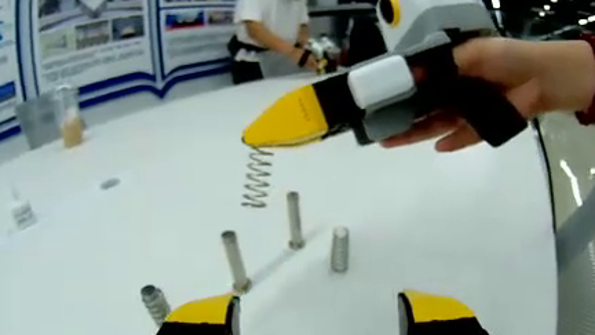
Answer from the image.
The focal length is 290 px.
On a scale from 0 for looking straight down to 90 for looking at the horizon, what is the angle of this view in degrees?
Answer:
65°
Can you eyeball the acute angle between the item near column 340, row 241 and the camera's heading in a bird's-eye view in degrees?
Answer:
9°
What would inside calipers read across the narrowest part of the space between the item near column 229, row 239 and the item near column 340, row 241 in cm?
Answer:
7 centimeters
